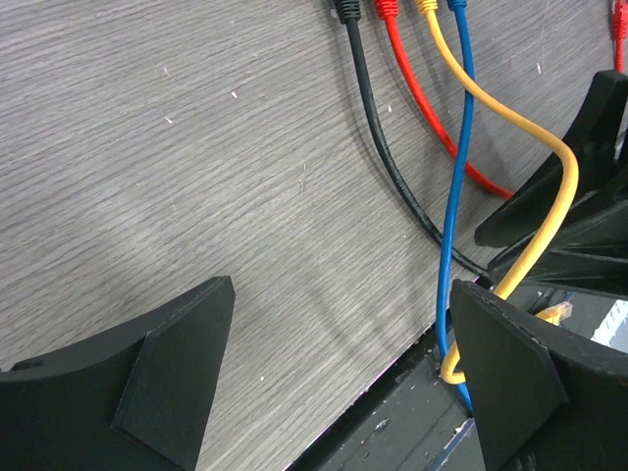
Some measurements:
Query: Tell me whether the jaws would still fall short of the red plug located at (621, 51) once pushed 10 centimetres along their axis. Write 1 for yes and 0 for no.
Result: 1
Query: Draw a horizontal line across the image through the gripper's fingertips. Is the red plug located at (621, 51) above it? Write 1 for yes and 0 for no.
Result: 1
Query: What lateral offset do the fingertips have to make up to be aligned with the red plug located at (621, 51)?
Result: right by 26.1 centimetres
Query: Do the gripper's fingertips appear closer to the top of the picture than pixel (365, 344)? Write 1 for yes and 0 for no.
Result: 1
